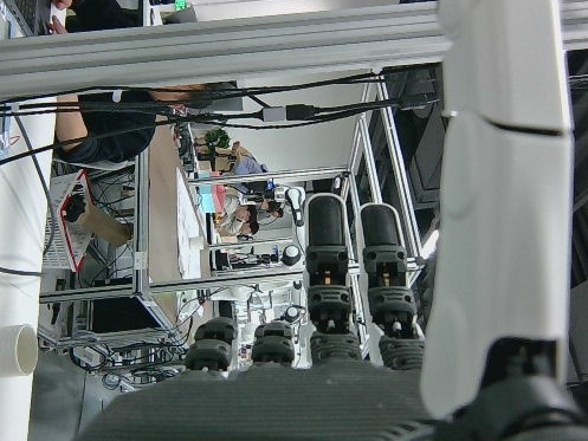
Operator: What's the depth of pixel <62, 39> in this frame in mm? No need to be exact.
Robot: approximately 575 mm
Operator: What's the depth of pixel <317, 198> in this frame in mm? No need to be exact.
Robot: approximately 258 mm
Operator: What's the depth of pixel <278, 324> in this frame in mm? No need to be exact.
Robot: approximately 228 mm
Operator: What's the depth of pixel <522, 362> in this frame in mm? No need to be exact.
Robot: approximately 96 mm
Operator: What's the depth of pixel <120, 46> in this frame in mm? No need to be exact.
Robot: approximately 572 mm
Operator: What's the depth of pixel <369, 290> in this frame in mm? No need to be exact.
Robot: approximately 236 mm
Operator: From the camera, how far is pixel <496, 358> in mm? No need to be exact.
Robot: approximately 97 mm
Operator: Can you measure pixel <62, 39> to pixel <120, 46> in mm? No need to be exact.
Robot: approximately 64 mm
